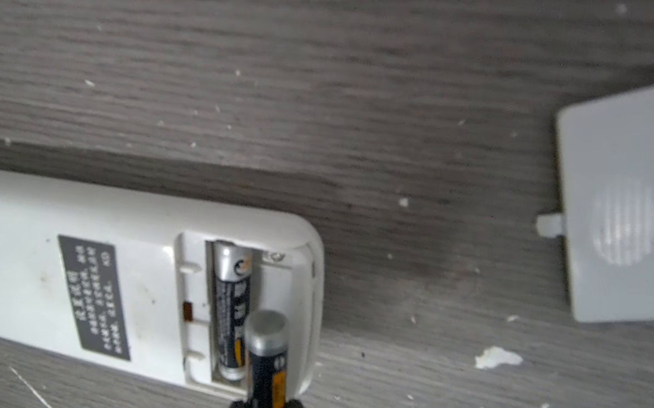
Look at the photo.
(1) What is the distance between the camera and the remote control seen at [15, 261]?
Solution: 9.2 cm
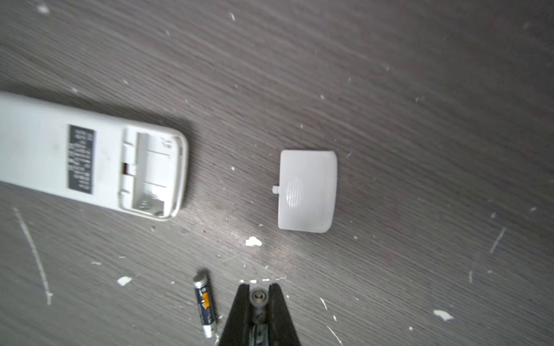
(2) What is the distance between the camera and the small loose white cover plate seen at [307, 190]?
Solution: 12.9 cm
